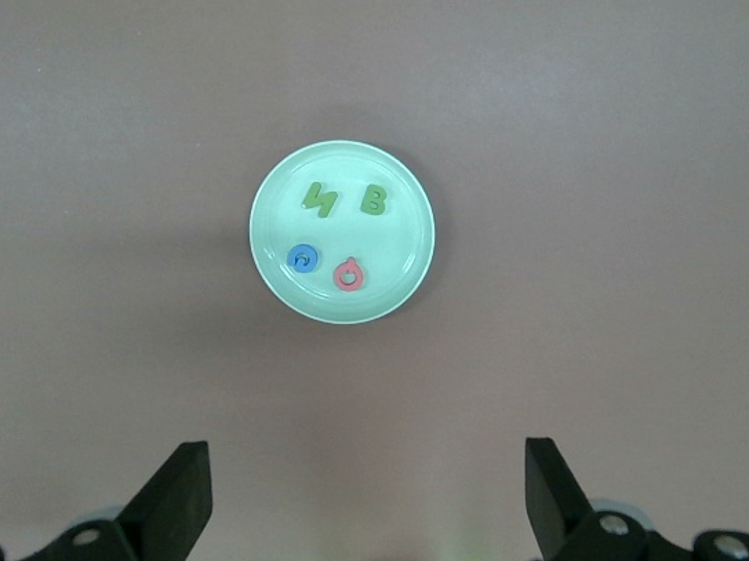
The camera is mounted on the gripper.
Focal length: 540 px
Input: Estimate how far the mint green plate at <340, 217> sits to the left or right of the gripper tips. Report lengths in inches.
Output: Left: 2.1 in.
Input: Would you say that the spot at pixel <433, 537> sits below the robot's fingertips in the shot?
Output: Yes.
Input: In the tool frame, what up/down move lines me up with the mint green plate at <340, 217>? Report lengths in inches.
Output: Up: 2.0 in.
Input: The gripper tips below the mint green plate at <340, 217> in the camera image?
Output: Yes.
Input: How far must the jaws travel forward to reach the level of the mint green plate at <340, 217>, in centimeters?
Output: 43.3 cm.
